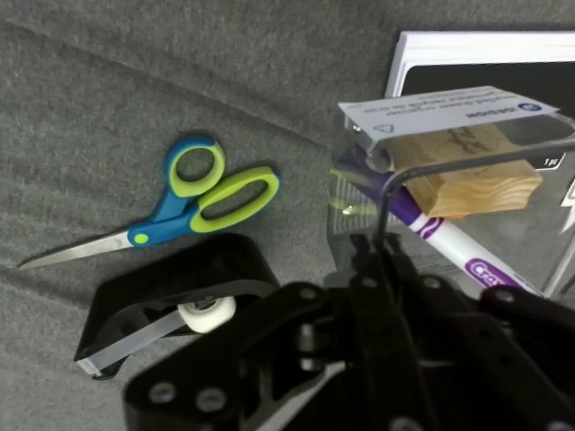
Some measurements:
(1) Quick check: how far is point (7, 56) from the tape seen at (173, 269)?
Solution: 186 millimeters
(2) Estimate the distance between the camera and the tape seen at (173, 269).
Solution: 364 millimeters
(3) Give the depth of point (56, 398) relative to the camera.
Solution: 468 millimeters
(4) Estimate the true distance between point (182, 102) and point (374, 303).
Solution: 229 millimeters
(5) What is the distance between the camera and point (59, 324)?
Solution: 400 millimeters
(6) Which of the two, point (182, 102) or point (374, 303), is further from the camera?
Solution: Point (182, 102)
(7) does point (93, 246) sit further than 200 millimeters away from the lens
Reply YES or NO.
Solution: YES
